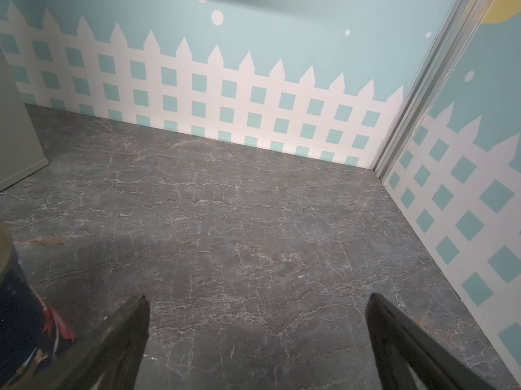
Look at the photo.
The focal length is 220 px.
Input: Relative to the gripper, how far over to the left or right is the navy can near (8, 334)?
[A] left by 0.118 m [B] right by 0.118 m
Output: A
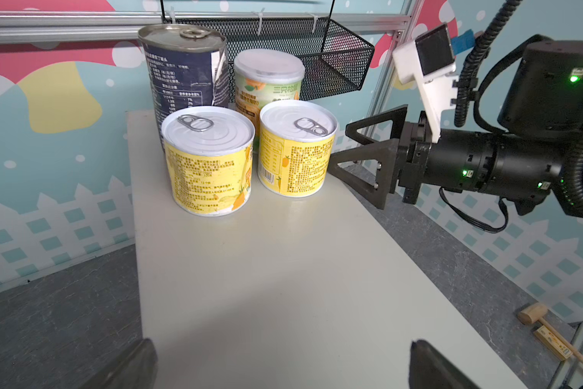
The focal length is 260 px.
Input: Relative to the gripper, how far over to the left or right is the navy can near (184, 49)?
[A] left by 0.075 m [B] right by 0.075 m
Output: A
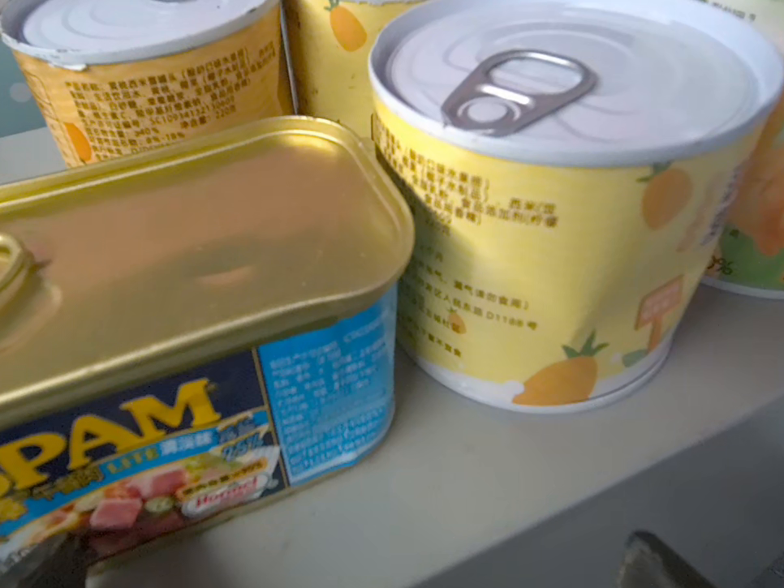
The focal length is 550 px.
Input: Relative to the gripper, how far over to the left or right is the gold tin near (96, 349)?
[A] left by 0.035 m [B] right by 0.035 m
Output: A
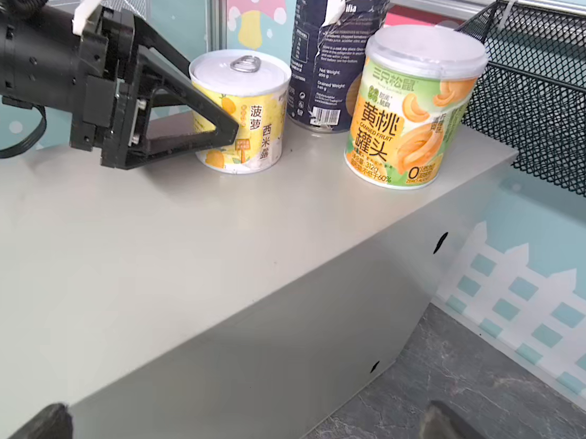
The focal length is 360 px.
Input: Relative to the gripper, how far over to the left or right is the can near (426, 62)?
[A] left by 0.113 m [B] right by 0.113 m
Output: B
